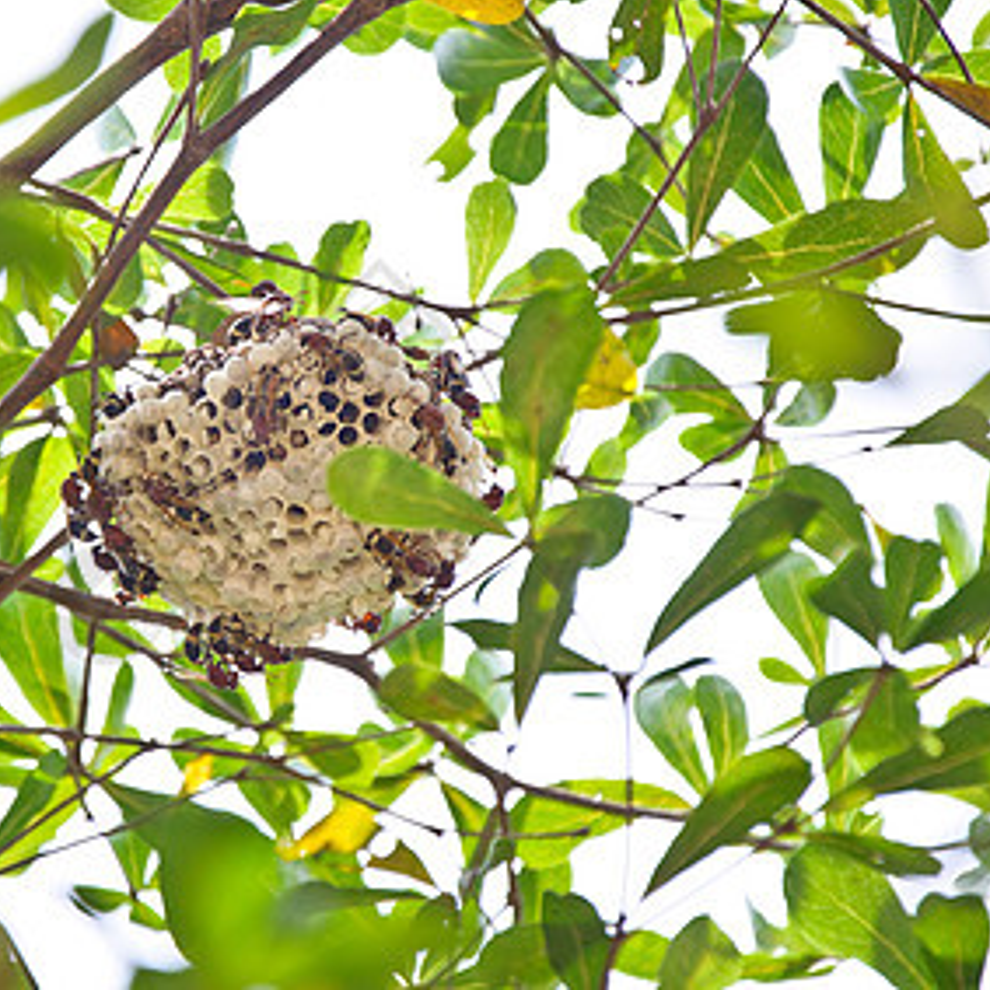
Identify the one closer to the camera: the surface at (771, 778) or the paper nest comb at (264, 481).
surface at (771, 778)
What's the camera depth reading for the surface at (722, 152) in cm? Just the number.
69.5
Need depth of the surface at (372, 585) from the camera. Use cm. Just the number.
63.2
